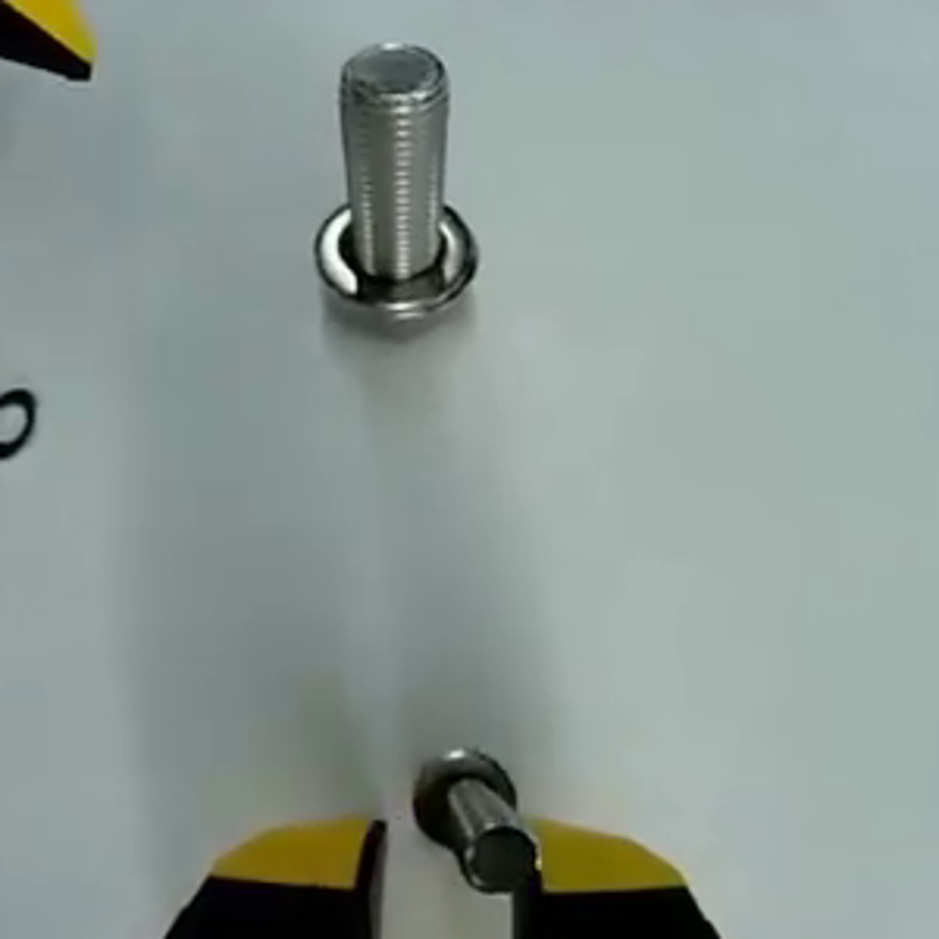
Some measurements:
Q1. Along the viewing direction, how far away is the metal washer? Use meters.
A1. 0.137

